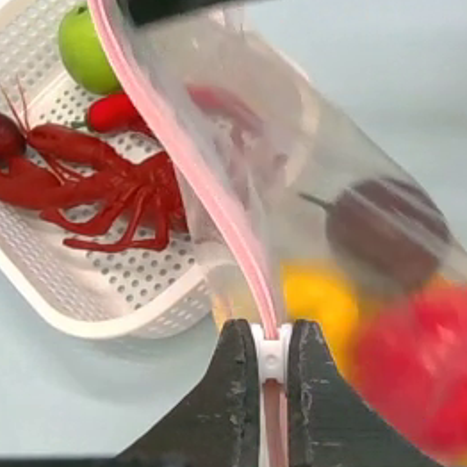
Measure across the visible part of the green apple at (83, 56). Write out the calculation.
True size ≈ 6.7 cm
Edges: (66, 15), (100, 94)
Size in the image = √((100 - 66)² + (94 - 15)²) = 86 px
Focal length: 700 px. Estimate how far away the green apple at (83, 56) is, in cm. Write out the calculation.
Depth = focal length · true size / size in the image = 700 · 6.7 / 86 = 54.5 cm
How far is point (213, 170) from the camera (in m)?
0.15
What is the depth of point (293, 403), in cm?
10.1
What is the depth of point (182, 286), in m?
0.42
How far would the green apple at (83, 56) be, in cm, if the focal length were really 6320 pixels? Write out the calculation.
Depth = focal length · true size / size in the image = 6320 · 6.7 / 86 = 492.4 cm
